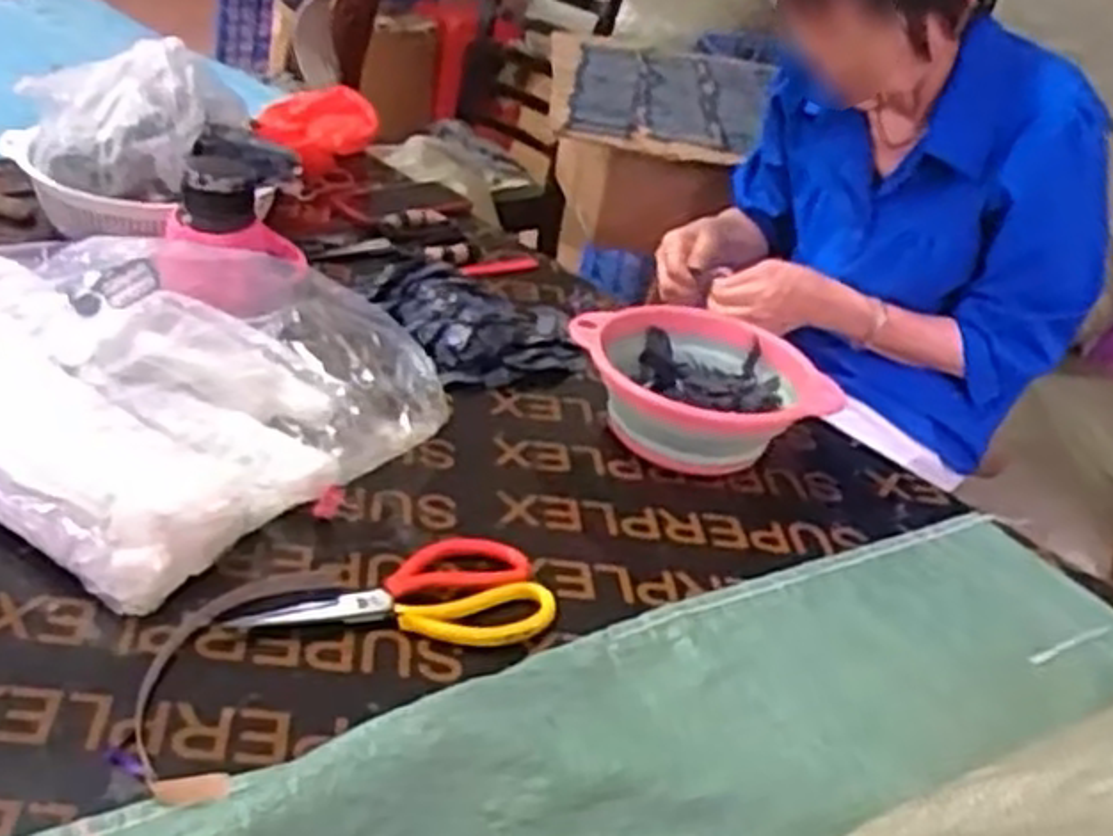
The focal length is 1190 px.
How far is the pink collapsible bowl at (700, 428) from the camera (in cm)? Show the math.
Edge pixels: (568, 326), (843, 406)
True size ≈ 25.3 cm
Apparent size = √((843 − 568)² + (406 − 326)²) = 286 px
Distance = focal length × true size / apparent size = 1190 × 25.3 / 286 = 105.3 cm
